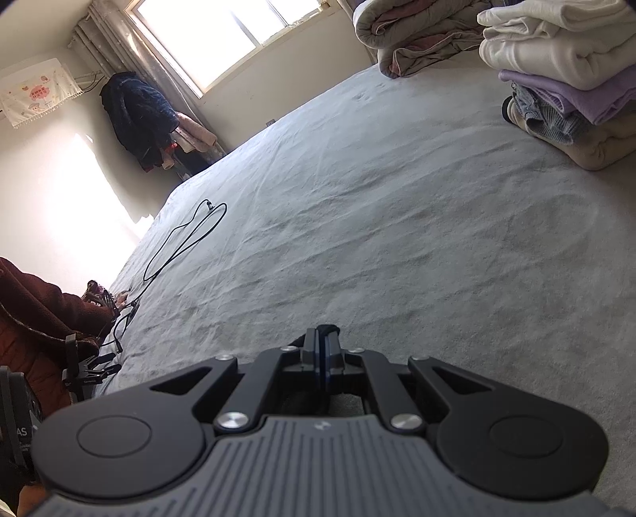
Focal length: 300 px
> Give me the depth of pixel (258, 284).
about 0.383 m
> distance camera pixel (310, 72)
about 1.982 m
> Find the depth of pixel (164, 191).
about 2.358 m
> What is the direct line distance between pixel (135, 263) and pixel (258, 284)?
about 1.022 m
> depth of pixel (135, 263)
about 1.106 m
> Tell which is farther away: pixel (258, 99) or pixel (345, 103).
pixel (258, 99)
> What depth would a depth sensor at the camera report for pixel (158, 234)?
about 1.154 m
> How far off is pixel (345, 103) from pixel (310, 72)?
about 1.553 m
